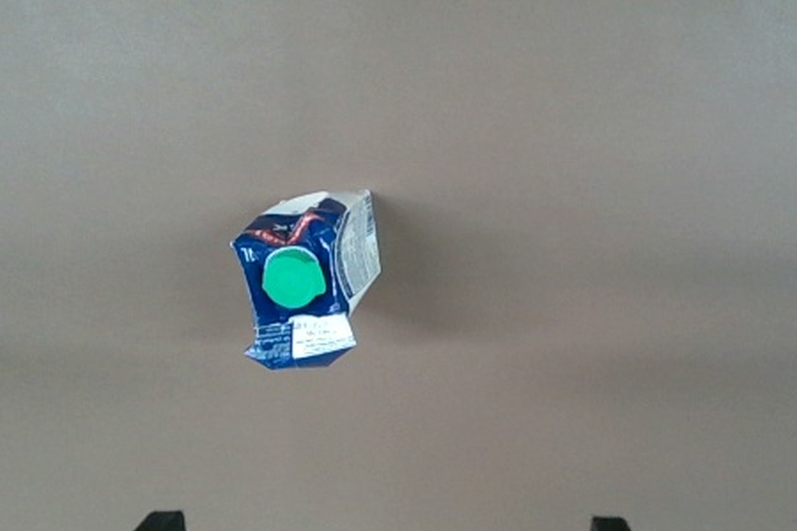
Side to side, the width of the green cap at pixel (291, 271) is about 34mm.
